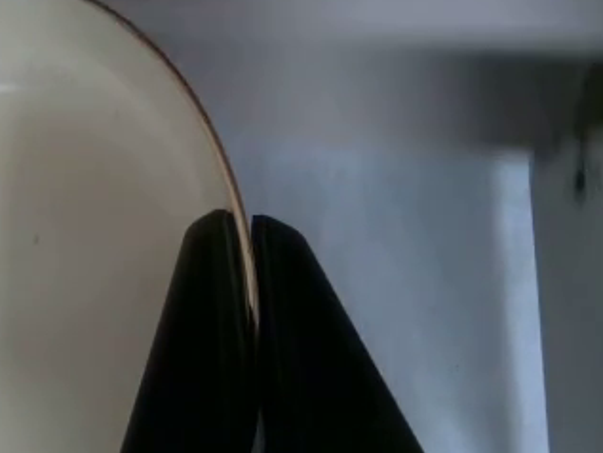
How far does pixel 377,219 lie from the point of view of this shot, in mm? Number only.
702

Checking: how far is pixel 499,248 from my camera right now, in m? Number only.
0.694

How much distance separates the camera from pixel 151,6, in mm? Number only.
316

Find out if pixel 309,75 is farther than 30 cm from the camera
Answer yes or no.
yes

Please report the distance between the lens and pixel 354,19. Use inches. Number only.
12.2

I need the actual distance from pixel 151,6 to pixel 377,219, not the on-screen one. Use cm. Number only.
43.0

